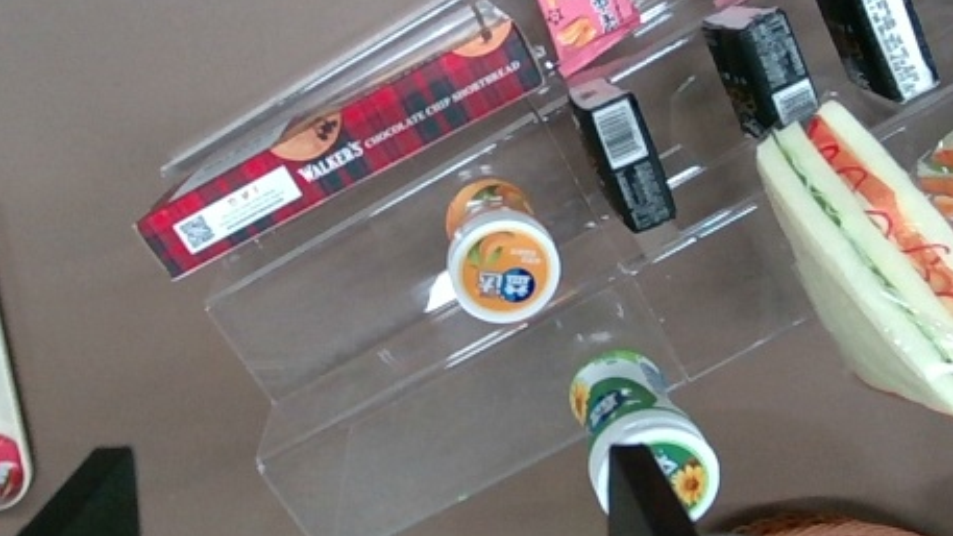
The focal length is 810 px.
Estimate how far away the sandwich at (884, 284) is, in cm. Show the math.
Real size ≈ 7.2 cm
Edges: (830, 331), (950, 228)
Size in pixels = sqrt((950 - 830)^2 + (331 - 228)^2) = 158 px
Distance from the camera = focal length * real size / size in pixels = 810 * 7.2 / 158 = 36.9 cm
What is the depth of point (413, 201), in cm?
53.6
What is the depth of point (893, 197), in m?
0.36
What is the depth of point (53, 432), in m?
0.61
